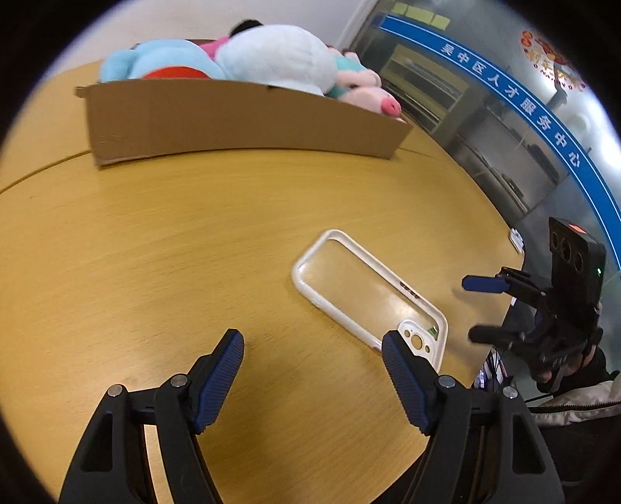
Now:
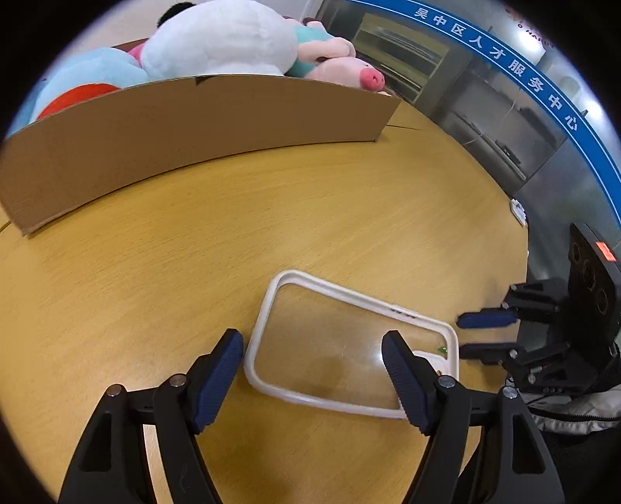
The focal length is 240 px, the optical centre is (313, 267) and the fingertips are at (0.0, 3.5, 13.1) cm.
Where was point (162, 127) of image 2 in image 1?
[235, 116]
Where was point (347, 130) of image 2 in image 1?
[367, 147]
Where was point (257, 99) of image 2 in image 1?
[306, 111]
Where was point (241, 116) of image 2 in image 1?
[292, 121]
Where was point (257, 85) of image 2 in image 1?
[308, 100]
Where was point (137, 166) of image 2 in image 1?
[207, 138]
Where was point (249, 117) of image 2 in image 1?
[297, 123]
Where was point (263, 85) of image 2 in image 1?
[312, 101]
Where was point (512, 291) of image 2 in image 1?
[504, 270]
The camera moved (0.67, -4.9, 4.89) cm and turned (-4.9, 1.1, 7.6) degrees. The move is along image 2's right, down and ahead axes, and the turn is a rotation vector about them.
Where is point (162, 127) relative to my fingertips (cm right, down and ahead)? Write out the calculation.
Same point in image 1: (235, 116)
Lens distortion: too large to triangulate
Depth ≈ 12.2 cm
Right of the camera ≈ -10.6 cm
Down from the camera ≈ -9.8 cm
Offset = (right, down, depth) - fingertips = (-10.6, -9.8, 12.2) - (0.0, 3.5, 13.1) = (-10.6, -13.3, -0.9) cm
Would closing now pinch that exact spot? no
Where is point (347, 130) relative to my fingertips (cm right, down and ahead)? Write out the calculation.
Same point in image 1: (367, 147)
Lens distortion: too large to triangulate
Depth ≈ 25.4 cm
Right of the camera ≈ 4.0 cm
Down from the camera ≈ -16.5 cm
Offset = (right, down, depth) - fingertips = (4.0, -16.5, 25.4) - (0.0, 3.5, 13.1) = (4.0, -20.0, 12.3) cm
Would closing now pinch that exact spot? no
